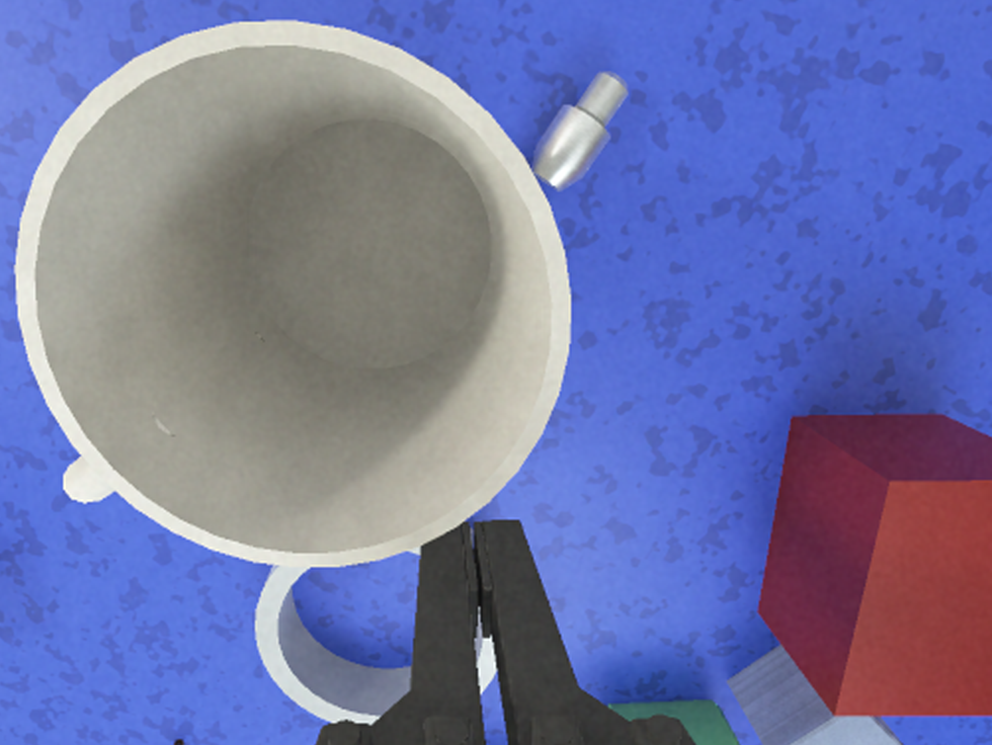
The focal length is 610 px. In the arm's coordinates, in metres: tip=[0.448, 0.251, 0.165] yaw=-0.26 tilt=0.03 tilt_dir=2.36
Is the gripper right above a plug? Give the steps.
Plug: at (578, 133)
Going straight down, the gripper lands at: (459, 413)
Error right in the image ≈ 0.034 m
Error up in the image ≈ 0.094 m
Image right, in the arm's axes = (cos(yaw), sin(yaw)) = (cos(-0.26), sin(-0.26)) = (0.966, -0.257)
Image up, in the arm's axes = (-sin(yaw), cos(yaw)) = (0.257, 0.966)
Move = error right × image right + error up × image up = 0.034 × (0.966, -0.257) + 0.094 × (0.257, 0.966) = (0.057, 0.082) m
Goal = tip + move = (0.448, 0.251) + (0.057, 0.082) = (0.505, 0.333) m
Length of the move = √(0.057² + 0.082²) = 0.100 m
Lined up (within 0.02 m)? 0.100 ≥ 0.02, so no
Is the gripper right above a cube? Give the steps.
Cube: at (813, 734)
Going straight down, the gripper lands at: (459, 413)
Error right in the image ≈ 0.126 m
Error up in the image ≈ -0.109 m
Image right, in the arm's axes = (cos(yaw), sin(yaw)) = (cos(-0.26), sin(-0.26)) = (0.966, -0.257)
Image up, in the arm's axes = (-sin(yaw), cos(yaw)) = (0.257, 0.966)
Move = error right × image right + error up × image up = 0.126 × (0.966, -0.257) + (-0.109) × (0.257, 0.966) = (0.094, -0.138) m
Goal = tip + move = (0.448, 0.251) + (0.094, -0.138) = (0.542, 0.113) m
Length of the move = √(0.094² + (-0.138)²) = 0.167 m
Lined up (within 0.02 m)? 0.167 ≥ 0.02, so no
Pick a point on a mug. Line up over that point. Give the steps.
Mug: at (291, 295)
Going straight down, the gripper lands at: (459, 413)
Error right in the image ≈ -0.057 m
Error up in the image ≈ 0.046 m
Image right, in the arm's axes = (cos(yaw), sin(yaw)) = (cos(-0.26), sin(-0.26)) = (0.966, -0.257)
Image up, in the arm's axes = (-sin(yaw), cos(yaw)) = (0.257, 0.966)
Move = error right × image right + error up × image up = -0.057 × (0.966, -0.257) + 0.046 × (0.257, 0.966) = (-0.043, 0.059) m
Goal = tip + move = (0.448, 0.251) + (-0.043, 0.059) = (0.405, 0.310) m
Length of the move = √((-0.043)² + 0.059²) = 0.073 m
Lined up already (within 0.02 m)? 0.073 ≥ 0.02, so no
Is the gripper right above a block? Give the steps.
Block: at (908, 562)
Going straight down, the gripper lands at: (459, 413)
Error right in the image ≈ 0.132 m
Error up in the image ≈ -0.028 m
Image right, in the arm's axes = (cos(yaw), sin(yaw)) = (cos(-0.26), sin(-0.26)) = (0.966, -0.257)
Image up, in the arm's axes = (-sin(yaw), cos(yaw)) = (0.257, 0.966)
Move = error right × image right + error up × image up = 0.132 × (0.966, -0.257) + (-0.028) × (0.257, 0.966) = (0.120, -0.061) m
Goal = tip + move = (0.448, 0.251) + (0.120, -0.061) = (0.568, 0.190) m
Length of the move = √(0.120² + (-0.061)²) = 0.135 m
Lined up (within 0.02 m)? 0.135 ≥ 0.02, so no
